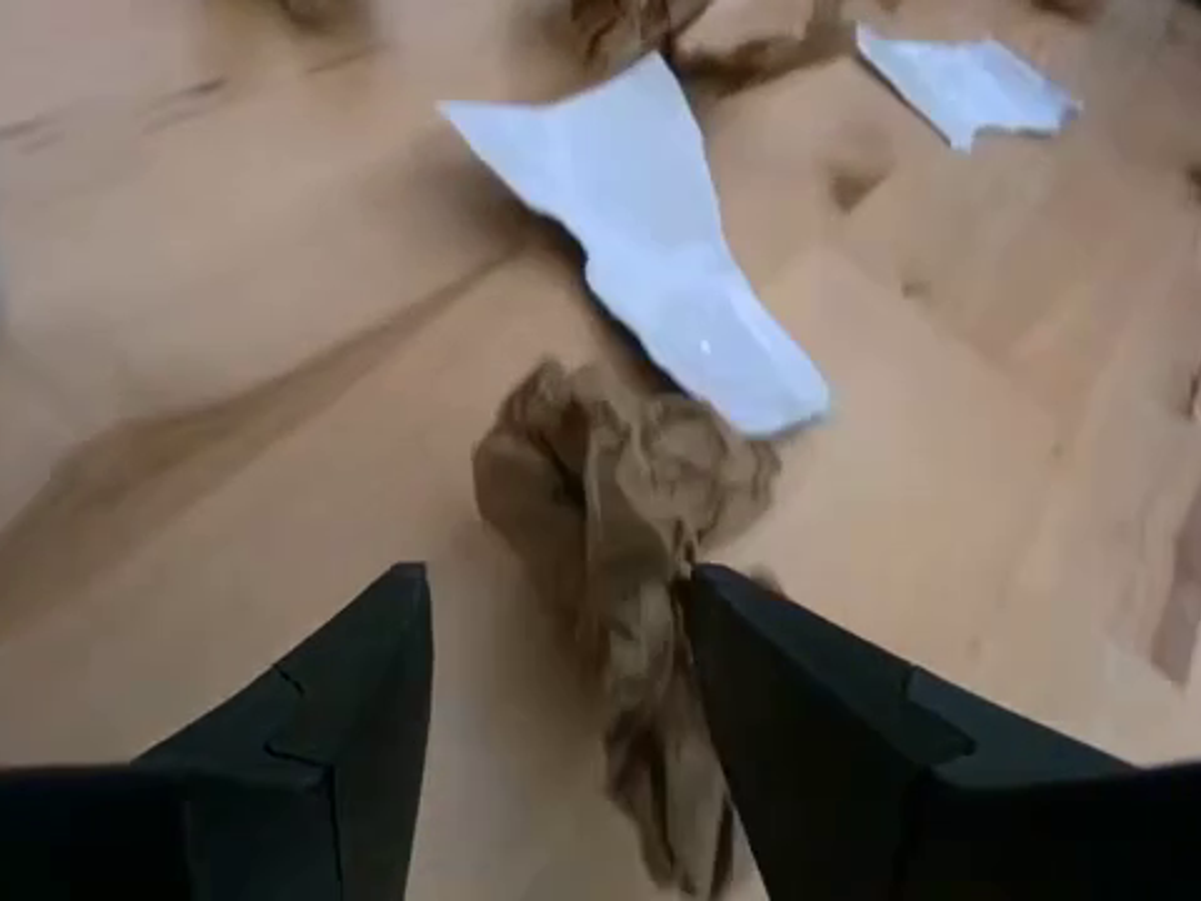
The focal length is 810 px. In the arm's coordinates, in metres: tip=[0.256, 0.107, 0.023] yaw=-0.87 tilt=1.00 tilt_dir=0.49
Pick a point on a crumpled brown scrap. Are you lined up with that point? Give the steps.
Crumpled brown scrap: pixel (621, 514)
Where the gripper would land if lowered straight down: (497, 682)
Gap right in the picture ≈ 0.006 m
Gap up in the picture ≈ 0.012 m
Picture right, in the arm's axes = (cos(yaw), sin(yaw)) = (cos(-0.87), sin(-0.87)) = (0.645, -0.764)
Picture up, in the arm's axes = (-sin(yaw), cos(yaw)) = (0.764, 0.645)
Move = gap right × picture right + gap up × picture up = 0.006 × (0.645, -0.764) + 0.012 × (0.764, 0.645) = (0.013, 0.003) m
New position = tip + move = (0.256, 0.107) + (0.013, 0.003) = (0.269, 0.110) m
Length of the move = √(0.013² + 0.003²) = 0.013 m
Lined up (within 0.02 m)? 0.013 < 0.02, so yes
